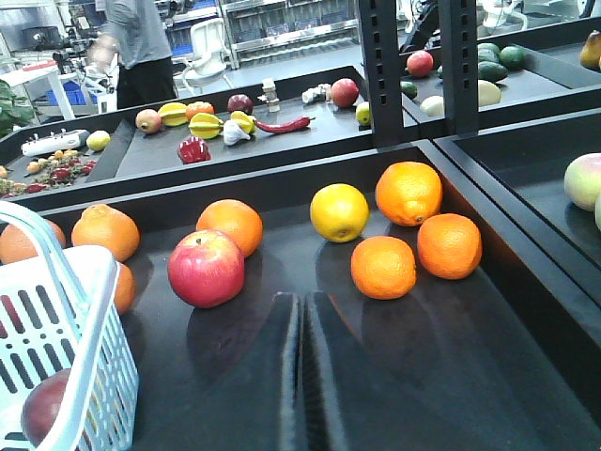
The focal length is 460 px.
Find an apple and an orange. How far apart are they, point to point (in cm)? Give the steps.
Apple: at (205, 268), depth ≈ 55.4 cm
Orange: at (382, 260), depth ≈ 51.5 cm
Offset in the image plane ≈ 20.6 cm
Depth offset = 55.4 - 51.5 = 3.9 cm
Straight-line distance = sqrt(offset in the image plane^2 + depth offset^2) = sqrt(20.6^2 + 3.9^2) = 21.0 cm
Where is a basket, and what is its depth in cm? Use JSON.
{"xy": [40, 310], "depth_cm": 46.2}
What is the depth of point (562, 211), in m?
0.649
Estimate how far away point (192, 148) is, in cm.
105.5
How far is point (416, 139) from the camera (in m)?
0.898
